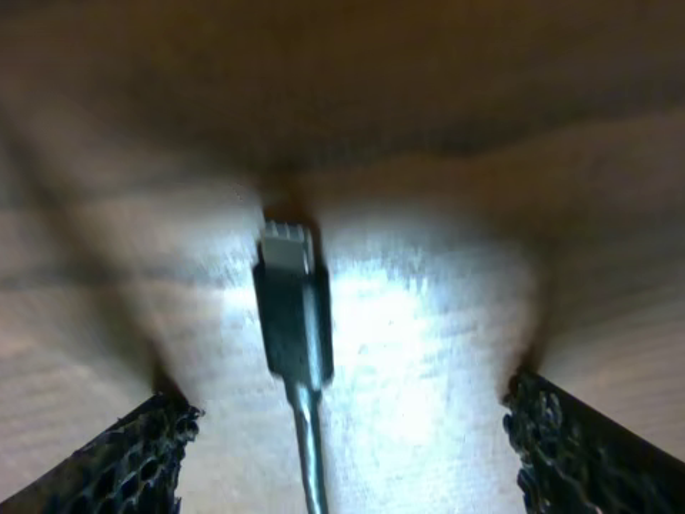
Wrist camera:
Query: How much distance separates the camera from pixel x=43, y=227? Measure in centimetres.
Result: Its depth is about 7.0 centimetres.
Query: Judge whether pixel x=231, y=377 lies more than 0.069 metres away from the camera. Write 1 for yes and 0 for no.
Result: 1
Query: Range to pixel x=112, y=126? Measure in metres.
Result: Estimated at 0.062 metres.
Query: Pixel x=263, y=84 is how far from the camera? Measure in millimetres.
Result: Close to 60 millimetres.
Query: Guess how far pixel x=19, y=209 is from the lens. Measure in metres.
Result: The depth is 0.068 metres.
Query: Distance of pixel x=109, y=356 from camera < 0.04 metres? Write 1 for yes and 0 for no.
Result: 0
